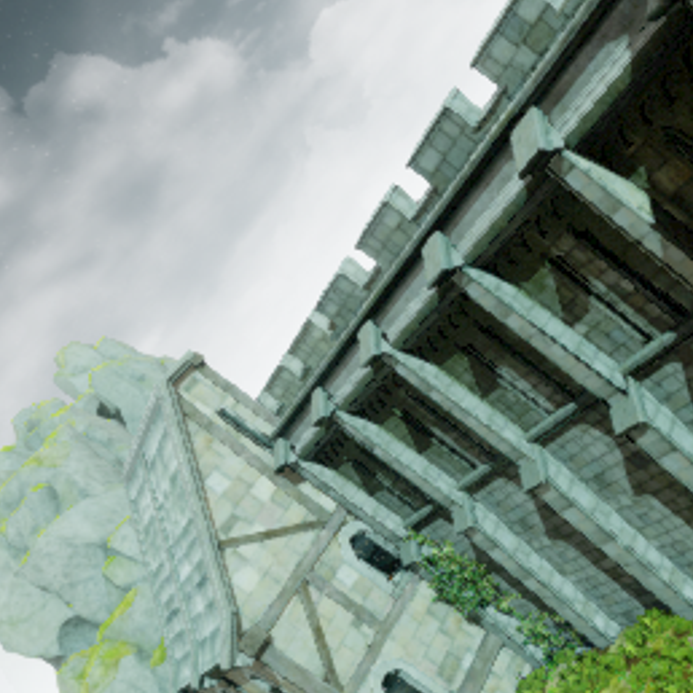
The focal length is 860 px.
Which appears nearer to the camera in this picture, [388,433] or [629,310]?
[629,310]

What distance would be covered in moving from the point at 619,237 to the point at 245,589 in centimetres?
1494

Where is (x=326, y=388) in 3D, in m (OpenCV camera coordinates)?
(-0.31, 0.95, 21.81)

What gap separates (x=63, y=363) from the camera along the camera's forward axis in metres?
62.2

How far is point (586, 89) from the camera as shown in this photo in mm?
11571

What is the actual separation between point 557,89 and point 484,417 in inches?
331

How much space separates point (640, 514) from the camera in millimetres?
17893

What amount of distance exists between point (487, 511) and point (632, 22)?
14.0 m

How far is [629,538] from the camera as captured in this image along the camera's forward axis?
59.9ft

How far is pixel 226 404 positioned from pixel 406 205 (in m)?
8.26

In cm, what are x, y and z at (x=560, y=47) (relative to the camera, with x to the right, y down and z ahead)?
(294, -413, 1121)

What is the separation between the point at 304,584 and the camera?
2433 cm

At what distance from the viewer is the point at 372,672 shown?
23.9 metres

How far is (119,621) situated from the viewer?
37896mm

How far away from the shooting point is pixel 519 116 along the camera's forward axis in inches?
493

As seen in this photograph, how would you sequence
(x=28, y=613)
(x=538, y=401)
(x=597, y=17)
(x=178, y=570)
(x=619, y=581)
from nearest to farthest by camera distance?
(x=597, y=17)
(x=538, y=401)
(x=619, y=581)
(x=178, y=570)
(x=28, y=613)

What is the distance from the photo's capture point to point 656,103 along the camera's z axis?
36.8ft

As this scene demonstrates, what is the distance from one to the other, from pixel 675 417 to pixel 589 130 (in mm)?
6248

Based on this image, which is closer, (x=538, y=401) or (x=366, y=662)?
(x=538, y=401)

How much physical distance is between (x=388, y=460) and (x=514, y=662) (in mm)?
7731

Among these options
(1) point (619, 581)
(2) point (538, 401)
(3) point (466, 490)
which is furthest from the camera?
(3) point (466, 490)

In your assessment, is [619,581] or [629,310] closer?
[629,310]

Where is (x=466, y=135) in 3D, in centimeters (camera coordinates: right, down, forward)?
(266, -462, 1832)
